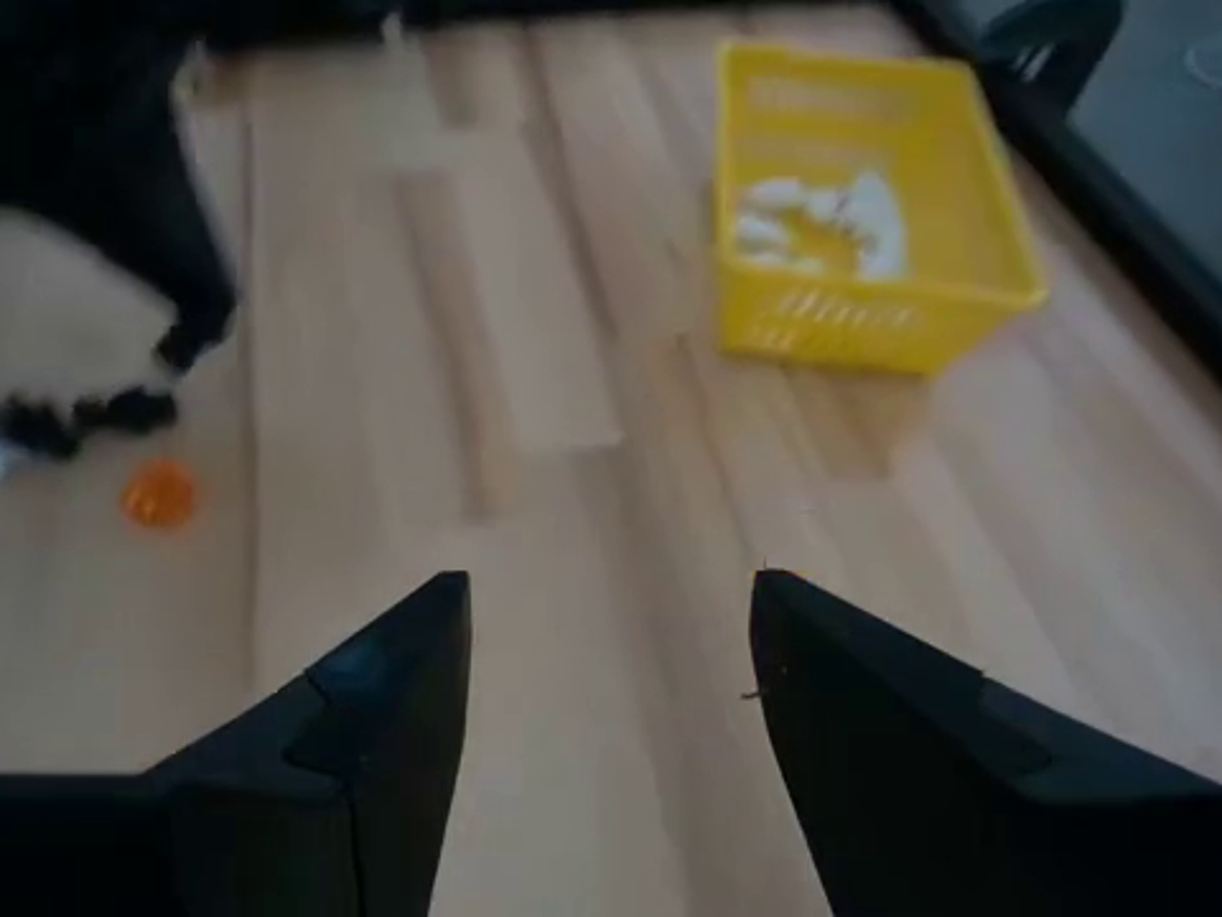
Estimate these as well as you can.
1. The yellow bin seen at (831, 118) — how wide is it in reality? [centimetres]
11.6 cm
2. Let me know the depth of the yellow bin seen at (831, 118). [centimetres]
38.3 cm
